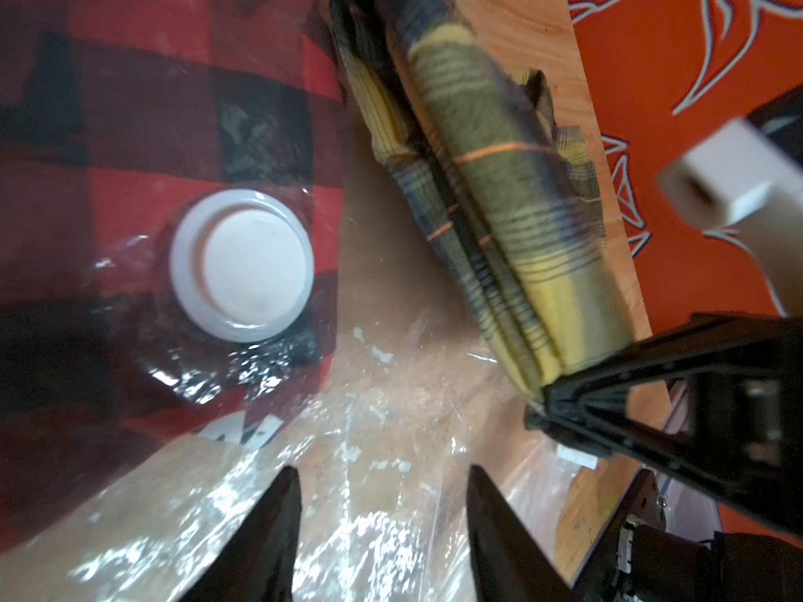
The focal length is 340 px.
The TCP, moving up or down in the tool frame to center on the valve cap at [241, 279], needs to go 0.037 metres up.
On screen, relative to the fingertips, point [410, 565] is lower.
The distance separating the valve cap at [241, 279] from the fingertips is 0.079 metres.
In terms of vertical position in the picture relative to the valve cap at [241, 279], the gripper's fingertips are further down.
